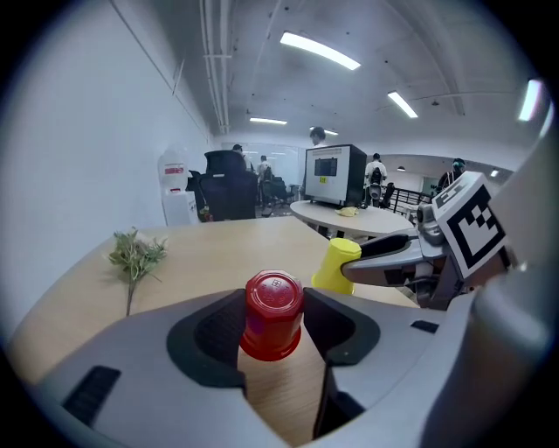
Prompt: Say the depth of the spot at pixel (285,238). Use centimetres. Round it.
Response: ~48cm

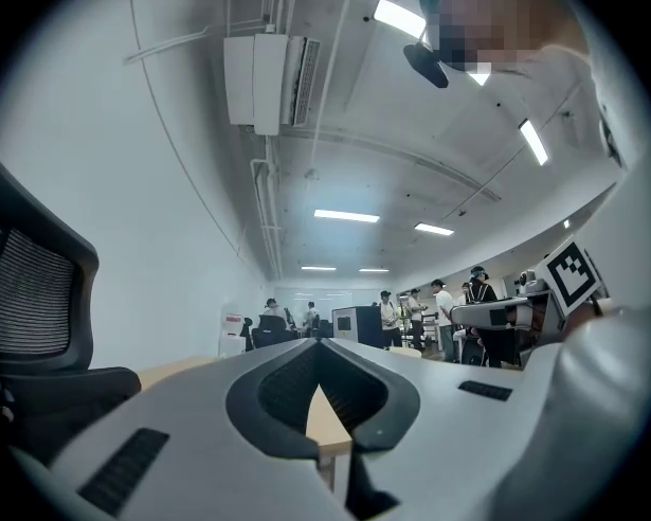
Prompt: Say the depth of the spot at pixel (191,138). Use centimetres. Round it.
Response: ~86cm

